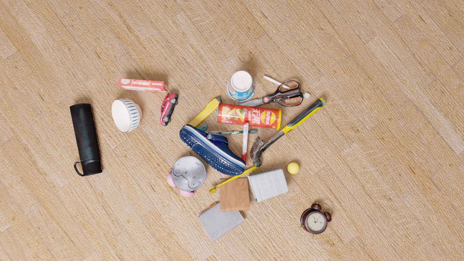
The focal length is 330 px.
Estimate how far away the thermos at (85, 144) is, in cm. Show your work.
Edge pixels: (81, 103), (89, 175)
Real span across the line of sight ≈ 24.9 cm
Span in pixels = √((89 − 81)² + (175 − 103)²) = 72 px
Depth = focal length × real span ÷ span in pixels = 330 × 24.9 ÷ 72 = 114.1 cm
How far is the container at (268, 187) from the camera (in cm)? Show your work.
Edge pixels: (251, 189), (285, 179)
Real span across the line of sight ≈ 11.9 cm
Span in pixels = √((285 − 251)² + (189 − 179)²) = 35 px
Depth = focal length × real span ÷ span in pixels = 330 × 11.9 ÷ 35 = 112.2 cm
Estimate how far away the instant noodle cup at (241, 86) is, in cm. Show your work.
Edge pixels: (241, 70), (241, 101)
Real span across the line of sight ≈ 10.6 cm
Span in pixels = 101 − 70 = 31 px
Depth = focal length × real span ÷ span in pixels = 330 × 10.6 ÷ 31 = 112.8 cm
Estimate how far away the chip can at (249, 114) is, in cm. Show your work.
Edge pixels: (218, 112), (281, 119)
Real span across the line of sight ≈ 21.7 cm
Span in pixels = √((281 − 218)² + (119 − 112)²) = 63 px
Depth = focal length × real span ÷ span in pixels = 330 × 21.7 ÷ 63 = 113.7 cm
